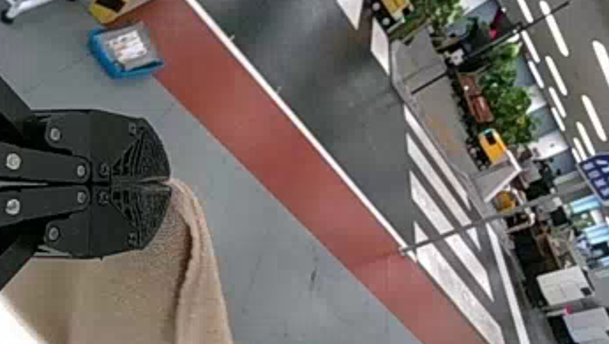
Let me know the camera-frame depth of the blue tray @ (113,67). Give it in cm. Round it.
172 cm

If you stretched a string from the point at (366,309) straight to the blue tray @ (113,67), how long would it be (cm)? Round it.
210 cm

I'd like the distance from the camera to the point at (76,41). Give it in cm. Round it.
170 cm

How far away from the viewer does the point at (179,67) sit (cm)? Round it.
219 cm

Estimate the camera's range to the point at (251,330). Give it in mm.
1721 mm

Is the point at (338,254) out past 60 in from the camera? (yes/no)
yes

